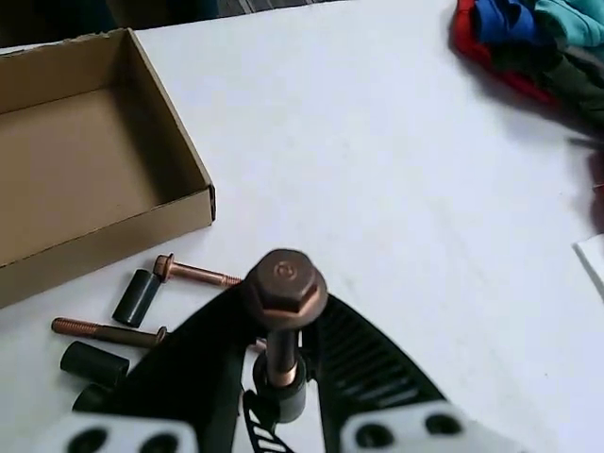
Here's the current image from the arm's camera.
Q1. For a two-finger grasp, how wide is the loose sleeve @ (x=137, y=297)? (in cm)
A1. 1.7

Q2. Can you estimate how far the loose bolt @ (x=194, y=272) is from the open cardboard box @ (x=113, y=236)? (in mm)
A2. 58

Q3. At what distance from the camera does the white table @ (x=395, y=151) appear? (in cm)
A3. 38.5

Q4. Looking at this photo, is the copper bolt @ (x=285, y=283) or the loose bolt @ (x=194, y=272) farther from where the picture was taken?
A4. loose bolt

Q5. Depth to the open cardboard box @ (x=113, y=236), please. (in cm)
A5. 26.5

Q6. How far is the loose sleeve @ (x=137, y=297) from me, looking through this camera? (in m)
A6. 0.273

